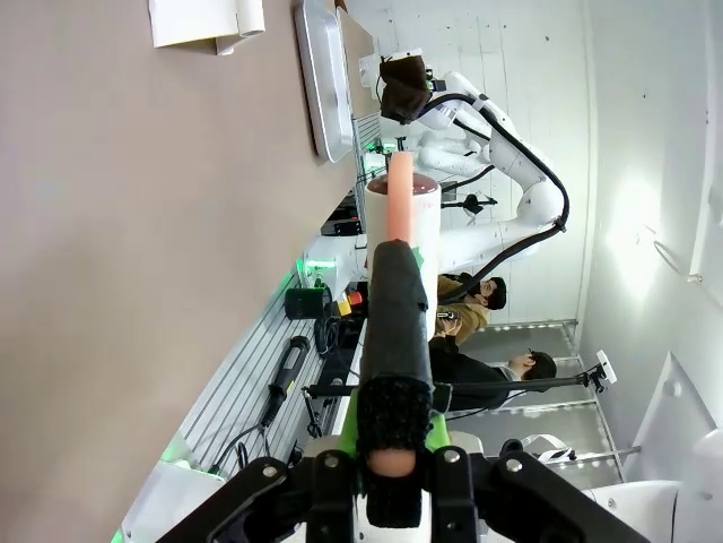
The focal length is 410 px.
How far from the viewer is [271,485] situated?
0.087m

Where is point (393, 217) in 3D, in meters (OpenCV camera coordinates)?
(0.014, -0.026, 0.177)

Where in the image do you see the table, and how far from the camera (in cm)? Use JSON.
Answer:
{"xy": [114, 226], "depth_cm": 27.7}

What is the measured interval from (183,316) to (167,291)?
0.106ft

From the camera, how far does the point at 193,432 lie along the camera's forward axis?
0.571 m

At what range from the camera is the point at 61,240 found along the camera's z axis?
8.83 inches

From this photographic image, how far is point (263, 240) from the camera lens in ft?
1.811

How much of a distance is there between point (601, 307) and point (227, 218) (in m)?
3.780

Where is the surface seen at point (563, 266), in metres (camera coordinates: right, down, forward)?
(2.059, -0.115, 3.849)

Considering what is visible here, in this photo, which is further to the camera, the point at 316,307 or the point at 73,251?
the point at 316,307

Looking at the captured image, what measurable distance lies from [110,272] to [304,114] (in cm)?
56.1

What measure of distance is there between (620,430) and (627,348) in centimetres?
68.5

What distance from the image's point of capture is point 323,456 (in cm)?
9.8

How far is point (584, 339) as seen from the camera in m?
3.779

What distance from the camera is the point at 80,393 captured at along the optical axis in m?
0.231

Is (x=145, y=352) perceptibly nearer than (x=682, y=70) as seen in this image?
Yes

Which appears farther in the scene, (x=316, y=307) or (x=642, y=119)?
(x=642, y=119)

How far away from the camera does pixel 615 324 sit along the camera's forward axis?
9.979ft
